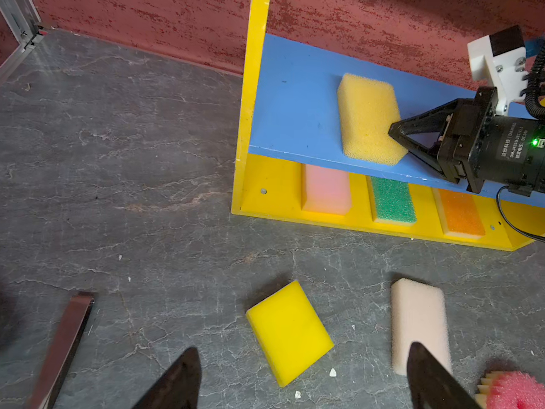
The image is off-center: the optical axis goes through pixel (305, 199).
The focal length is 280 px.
Measured from the gripper fingertips, where does the yellow base tier sit? Use inches and the camera axes x right, y down, z forward, and give x, y, z. -2.0, -3.4, 13.8
